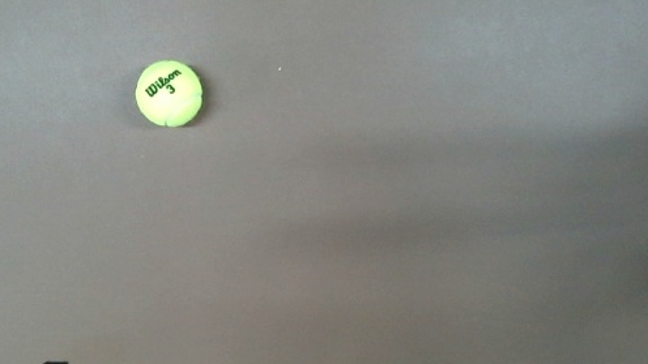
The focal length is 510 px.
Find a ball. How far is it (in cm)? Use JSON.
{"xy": [171, 95], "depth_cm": 50.6}
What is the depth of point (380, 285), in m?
0.616
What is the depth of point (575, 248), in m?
0.612
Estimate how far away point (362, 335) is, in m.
0.629
